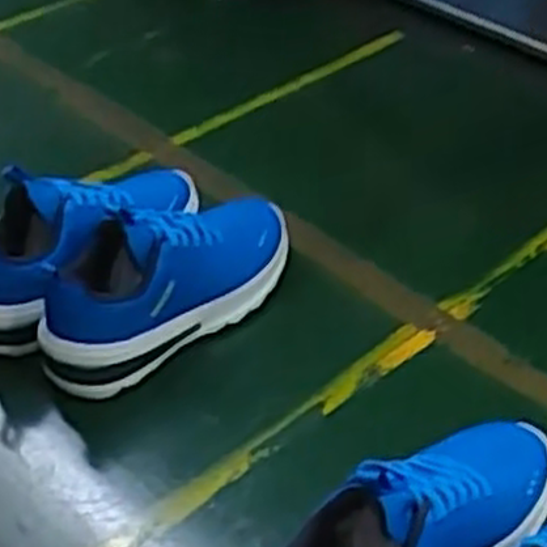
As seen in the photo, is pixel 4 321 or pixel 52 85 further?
pixel 52 85

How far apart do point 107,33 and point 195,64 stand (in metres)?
0.111

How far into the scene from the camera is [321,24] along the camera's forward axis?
47.57 inches

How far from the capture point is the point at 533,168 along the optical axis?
3.732 ft

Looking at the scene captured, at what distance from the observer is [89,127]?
106.0 centimetres

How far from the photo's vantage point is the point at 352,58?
1161 millimetres

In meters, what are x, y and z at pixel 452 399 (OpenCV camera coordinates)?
(0.134, 0.094, 0.744)

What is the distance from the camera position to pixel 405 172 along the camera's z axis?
1.141 m

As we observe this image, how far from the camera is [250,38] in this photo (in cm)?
122.1

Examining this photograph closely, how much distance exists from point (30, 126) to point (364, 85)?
1.245ft

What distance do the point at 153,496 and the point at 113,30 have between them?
69.3cm

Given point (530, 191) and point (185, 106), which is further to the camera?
point (185, 106)

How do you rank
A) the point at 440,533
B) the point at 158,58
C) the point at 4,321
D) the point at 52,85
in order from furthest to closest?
1. the point at 158,58
2. the point at 52,85
3. the point at 4,321
4. the point at 440,533

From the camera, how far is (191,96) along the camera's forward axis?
127.2cm

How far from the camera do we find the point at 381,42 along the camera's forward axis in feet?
3.872

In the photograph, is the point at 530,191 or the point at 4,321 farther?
the point at 530,191

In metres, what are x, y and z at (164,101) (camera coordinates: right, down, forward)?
(-0.138, -0.218, 1.269)

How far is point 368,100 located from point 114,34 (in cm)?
31.7

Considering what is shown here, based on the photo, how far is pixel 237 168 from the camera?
107.9 cm

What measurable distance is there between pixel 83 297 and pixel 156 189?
0.205m

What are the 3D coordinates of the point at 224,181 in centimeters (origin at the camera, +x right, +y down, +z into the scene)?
(-4.9, -9.3, 100.2)

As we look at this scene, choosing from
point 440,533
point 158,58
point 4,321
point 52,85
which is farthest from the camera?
point 158,58

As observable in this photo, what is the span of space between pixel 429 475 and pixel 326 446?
160mm
